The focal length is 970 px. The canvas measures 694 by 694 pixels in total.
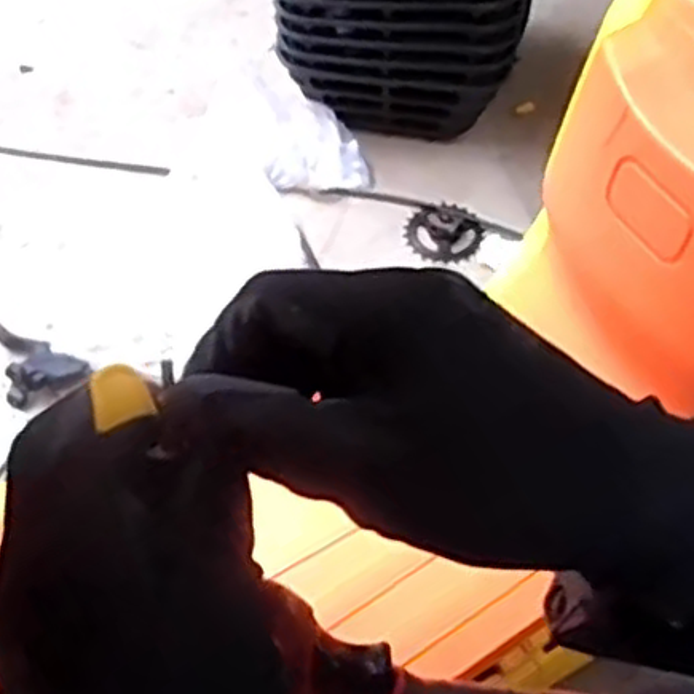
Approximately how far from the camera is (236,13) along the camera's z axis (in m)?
1.33

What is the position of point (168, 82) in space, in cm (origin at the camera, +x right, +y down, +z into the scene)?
(-23.2, -34.4, 123.0)

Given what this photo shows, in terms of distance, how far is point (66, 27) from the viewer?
1.31 meters

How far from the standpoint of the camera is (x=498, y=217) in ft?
3.60

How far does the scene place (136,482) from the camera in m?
0.28

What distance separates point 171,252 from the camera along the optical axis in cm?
105.8

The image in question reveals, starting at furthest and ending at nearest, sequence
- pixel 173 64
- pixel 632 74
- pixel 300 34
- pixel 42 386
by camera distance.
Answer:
pixel 173 64 → pixel 300 34 → pixel 42 386 → pixel 632 74

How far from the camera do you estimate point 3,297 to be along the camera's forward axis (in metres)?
1.02

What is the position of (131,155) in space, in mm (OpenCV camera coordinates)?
(-255, -227, 1124)

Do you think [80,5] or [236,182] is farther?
[80,5]

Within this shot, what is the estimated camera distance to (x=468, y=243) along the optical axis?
1.09 metres

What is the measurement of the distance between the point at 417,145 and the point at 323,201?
0.525 ft

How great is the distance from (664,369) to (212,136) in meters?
0.67

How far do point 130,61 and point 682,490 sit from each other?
1.16 meters

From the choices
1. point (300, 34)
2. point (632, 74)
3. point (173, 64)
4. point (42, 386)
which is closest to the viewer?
point (632, 74)

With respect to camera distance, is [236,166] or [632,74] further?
[236,166]

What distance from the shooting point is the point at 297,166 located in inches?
43.75

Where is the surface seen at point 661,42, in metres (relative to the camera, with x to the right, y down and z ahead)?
(0.169, -0.165, 0.533)

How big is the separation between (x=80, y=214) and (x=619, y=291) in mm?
685

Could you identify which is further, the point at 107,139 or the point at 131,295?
the point at 107,139

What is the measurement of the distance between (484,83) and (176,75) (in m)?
0.41

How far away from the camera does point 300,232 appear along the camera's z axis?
3.516 feet

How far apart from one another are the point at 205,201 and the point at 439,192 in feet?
0.90
